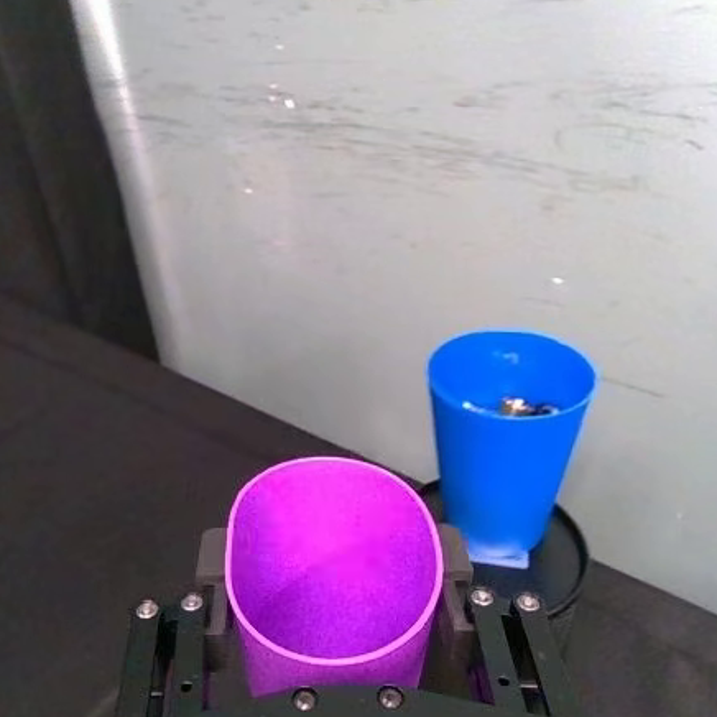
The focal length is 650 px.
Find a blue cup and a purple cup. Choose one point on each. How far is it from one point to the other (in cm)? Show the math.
Blue cup: at (502, 462), depth ~ 23.8 cm
Purple cup: at (334, 550), depth ~ 17.2 cm
Gap across the image ~ 6.8 cm
Depth gap = 23.8 - 17.2 = 6.6 cm
Distance = sqrt(gap across the image**2 + depth gap**2) = sqrt(6.8**2 + 6.6**2) = 9.5 cm
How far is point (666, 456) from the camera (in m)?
0.595
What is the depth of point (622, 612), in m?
0.346
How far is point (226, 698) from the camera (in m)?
0.283
